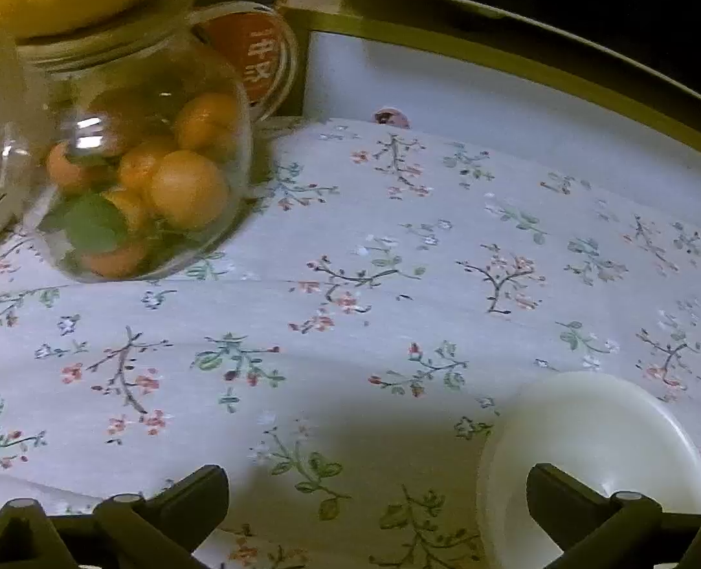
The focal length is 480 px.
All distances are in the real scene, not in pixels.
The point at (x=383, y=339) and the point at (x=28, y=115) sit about 20.5 centimeters from each other.
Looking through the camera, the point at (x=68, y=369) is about 19.1 centimeters away.
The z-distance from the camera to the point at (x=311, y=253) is 25.6 centimeters.
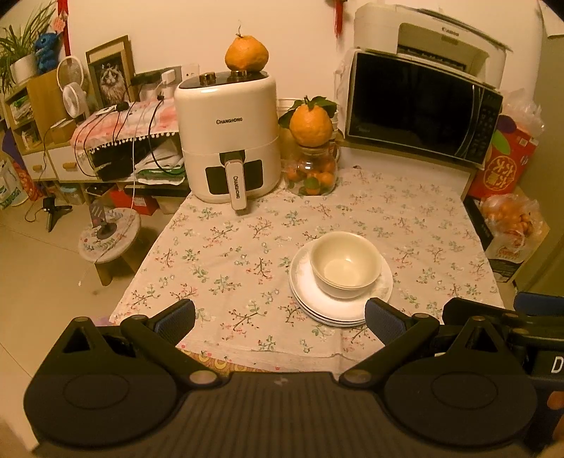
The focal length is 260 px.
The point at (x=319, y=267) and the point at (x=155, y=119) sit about 80.2 centimeters from each other.
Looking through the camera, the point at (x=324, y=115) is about 53.2 centimeters away.
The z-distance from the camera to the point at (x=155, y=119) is 80.7 centimeters.
